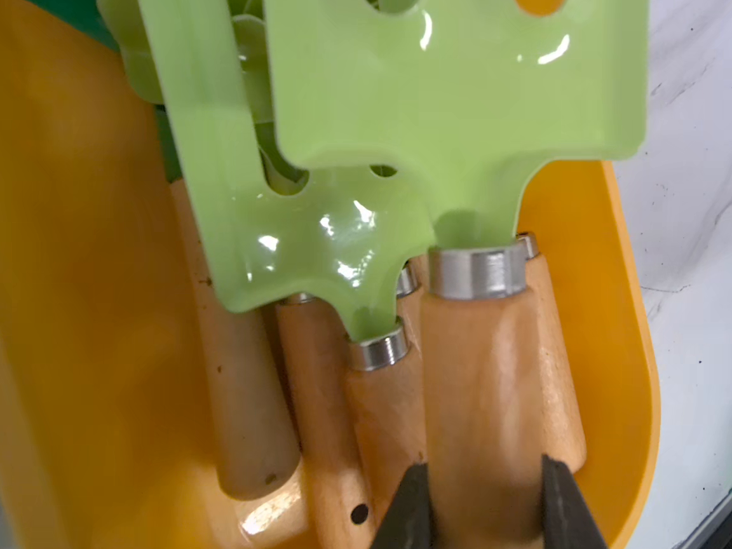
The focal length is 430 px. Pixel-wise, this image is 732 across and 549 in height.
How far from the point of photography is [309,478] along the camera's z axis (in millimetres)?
150

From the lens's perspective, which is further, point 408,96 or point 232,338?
point 232,338

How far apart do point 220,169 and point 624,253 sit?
4.89 inches

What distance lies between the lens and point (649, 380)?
0.443 feet

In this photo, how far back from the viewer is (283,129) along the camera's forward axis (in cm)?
7.2

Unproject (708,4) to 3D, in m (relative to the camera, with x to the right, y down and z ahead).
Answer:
(0.271, -0.204, 0.272)

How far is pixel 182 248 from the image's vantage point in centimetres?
15.0

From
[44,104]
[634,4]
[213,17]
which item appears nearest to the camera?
[634,4]

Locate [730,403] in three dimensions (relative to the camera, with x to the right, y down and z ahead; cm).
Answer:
(27.3, 9.5, 27.4)

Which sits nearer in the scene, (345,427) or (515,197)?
(515,197)

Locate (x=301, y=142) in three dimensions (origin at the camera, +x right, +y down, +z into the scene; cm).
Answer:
(-0.9, -2.0, 7.2)

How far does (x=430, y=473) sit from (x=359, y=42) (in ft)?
0.223

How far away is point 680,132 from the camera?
0.254 metres

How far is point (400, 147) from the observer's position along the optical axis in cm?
6.9

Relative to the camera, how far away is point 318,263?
113 mm

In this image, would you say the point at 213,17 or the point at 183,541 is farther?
the point at 183,541

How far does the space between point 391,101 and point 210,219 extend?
5.6 cm

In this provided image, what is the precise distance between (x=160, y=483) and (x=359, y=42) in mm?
131

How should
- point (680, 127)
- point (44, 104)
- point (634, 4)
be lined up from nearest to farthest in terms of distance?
point (634, 4) → point (44, 104) → point (680, 127)

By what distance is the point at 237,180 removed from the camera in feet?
0.356

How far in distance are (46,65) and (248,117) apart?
67 mm

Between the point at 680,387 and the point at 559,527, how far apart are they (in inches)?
10.06

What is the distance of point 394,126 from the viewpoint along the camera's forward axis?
0.069 m
